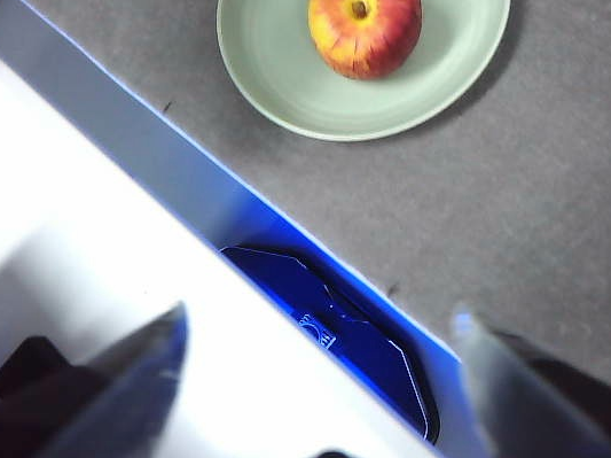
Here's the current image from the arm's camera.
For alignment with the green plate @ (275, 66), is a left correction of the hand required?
yes
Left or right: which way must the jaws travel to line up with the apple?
right
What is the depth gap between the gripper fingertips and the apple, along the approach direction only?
219 millimetres
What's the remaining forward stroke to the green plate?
286 millimetres
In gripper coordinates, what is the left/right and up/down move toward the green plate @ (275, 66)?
left by 36 millimetres, then up by 39 millimetres
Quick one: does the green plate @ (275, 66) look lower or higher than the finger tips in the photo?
higher
